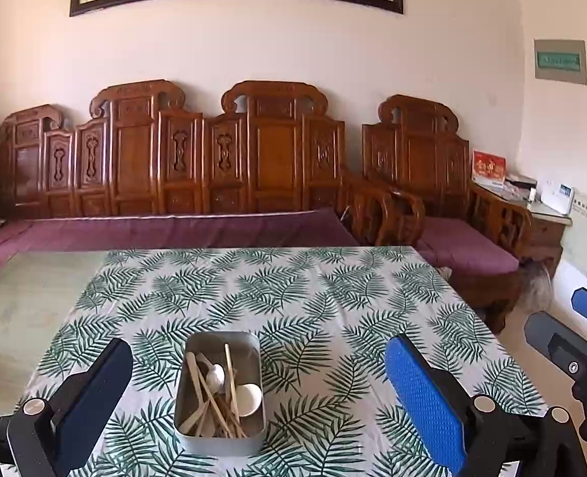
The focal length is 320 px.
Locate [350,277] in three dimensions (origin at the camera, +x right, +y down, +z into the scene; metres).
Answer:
(0.150, 0.101, 0.809)

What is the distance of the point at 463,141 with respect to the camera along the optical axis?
1617mm

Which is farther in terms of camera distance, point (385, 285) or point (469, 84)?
point (469, 84)

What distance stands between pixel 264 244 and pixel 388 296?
58.2 cm

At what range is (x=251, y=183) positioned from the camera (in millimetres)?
1501

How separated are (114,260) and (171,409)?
548 millimetres

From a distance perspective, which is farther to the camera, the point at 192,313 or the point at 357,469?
the point at 192,313

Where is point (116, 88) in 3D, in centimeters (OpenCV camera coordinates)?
(-87.0, -77.5, 127.8)

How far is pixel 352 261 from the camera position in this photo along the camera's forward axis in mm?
888

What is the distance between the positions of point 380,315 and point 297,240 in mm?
630

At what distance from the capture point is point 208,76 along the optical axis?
1375mm

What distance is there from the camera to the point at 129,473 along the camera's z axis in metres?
0.29

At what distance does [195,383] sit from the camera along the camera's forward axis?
0.43 metres

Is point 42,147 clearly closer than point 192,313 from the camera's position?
No

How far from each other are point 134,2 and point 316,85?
1.07 metres

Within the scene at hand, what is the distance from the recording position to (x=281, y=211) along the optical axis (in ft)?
5.10

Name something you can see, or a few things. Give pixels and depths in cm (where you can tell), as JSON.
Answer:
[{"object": "leaf-print tablecloth", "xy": [311, 311], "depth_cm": 66.7}, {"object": "glass-topped table", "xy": [20, 301]}, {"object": "white ceramic spoon", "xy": [247, 398], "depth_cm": 42.0}, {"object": "grey metal tin", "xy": [220, 440], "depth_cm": 32.3}, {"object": "carved wooden sofa", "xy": [209, 189], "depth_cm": 147.3}]

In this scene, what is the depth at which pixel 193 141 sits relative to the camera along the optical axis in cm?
142.1
